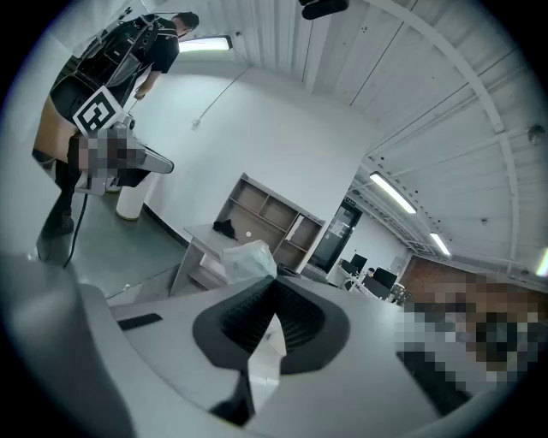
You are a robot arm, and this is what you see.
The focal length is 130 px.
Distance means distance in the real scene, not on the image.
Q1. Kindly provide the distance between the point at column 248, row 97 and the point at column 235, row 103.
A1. 0.6 feet

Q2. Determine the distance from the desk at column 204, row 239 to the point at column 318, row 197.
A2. 3.6 feet

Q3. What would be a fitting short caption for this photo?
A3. Fisheye view of an office

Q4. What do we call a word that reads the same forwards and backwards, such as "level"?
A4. It is called a palindrome.

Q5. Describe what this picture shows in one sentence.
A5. A tilted wide-angle view of an indoor workspace shows a pale surface up close, a shelving unit against a white wall, a person in dark clothing at the upper left, and long lights on the ceiling.

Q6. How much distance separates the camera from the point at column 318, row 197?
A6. 4.1 feet

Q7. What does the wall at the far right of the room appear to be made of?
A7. It appears to be made of reddish-brown brick.

